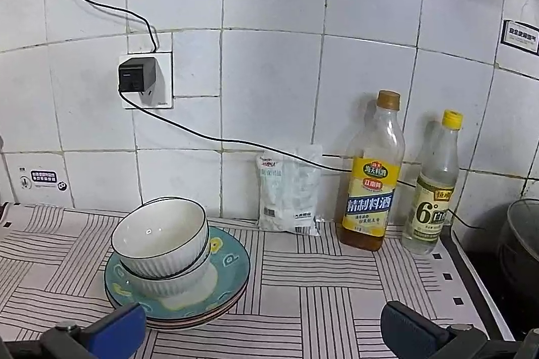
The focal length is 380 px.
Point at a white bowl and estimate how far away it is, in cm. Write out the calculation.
Pixel: (159, 241)
Endpoints: (120, 256), (206, 220)
Size in the image = sqrt((206 - 120)^2 + (256 - 220)^2) = 93 px
True size ≈ 12.0 cm
Depth = focal length * true size / size in the image = 380 * 12.0 / 93 = 49.0 cm
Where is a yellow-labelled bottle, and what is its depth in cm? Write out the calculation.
Pixel: (378, 148)
Endpoints: (352, 164), (398, 175)
Size in the image = sqrt((398 - 352)^2 + (175 - 164)^2) = 47 px
True size ≈ 7.1 cm
Depth = focal length * true size / size in the image = 380 * 7.1 / 47 = 57.4 cm
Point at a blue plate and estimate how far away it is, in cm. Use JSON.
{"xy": [229, 268], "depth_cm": 54.3}
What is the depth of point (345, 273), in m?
0.581
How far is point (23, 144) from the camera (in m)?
0.621
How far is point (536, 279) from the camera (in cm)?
48.2
